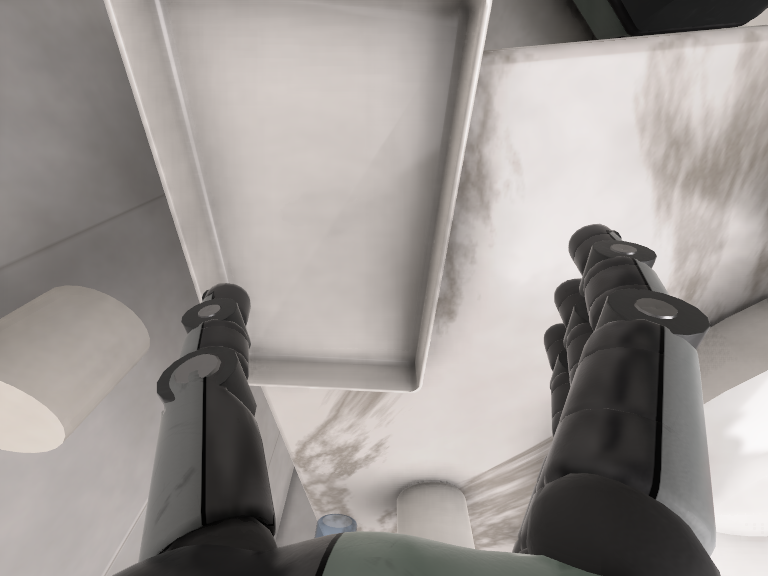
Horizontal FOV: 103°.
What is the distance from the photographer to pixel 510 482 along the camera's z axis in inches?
13.58

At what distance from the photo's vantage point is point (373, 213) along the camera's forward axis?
17.9cm

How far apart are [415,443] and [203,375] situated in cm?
27.0

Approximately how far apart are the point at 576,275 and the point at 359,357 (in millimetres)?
163

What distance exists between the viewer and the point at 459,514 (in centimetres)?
32.2

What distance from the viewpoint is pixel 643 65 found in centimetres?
14.3

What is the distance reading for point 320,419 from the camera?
288mm

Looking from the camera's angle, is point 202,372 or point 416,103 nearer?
point 202,372

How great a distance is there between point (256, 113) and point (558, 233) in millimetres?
181

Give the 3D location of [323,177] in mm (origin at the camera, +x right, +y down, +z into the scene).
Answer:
(-33, -60, 169)

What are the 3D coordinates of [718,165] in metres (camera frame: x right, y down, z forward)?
(0.180, -0.066, 0.166)

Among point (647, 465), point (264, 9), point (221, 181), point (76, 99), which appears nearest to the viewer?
point (647, 465)

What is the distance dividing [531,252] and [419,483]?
0.288 metres

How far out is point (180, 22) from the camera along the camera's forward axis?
13.5cm

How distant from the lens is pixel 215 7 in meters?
0.132

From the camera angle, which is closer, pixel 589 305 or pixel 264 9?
pixel 589 305

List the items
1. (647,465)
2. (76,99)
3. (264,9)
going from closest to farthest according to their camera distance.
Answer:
1. (647,465)
2. (264,9)
3. (76,99)

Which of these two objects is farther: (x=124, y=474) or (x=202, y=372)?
(x=124, y=474)

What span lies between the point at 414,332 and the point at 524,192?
0.116 m

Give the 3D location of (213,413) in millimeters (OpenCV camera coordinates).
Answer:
(-41, 30, 75)

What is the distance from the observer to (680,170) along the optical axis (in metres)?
0.168

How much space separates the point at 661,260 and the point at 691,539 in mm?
222

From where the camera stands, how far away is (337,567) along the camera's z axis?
0.031 meters
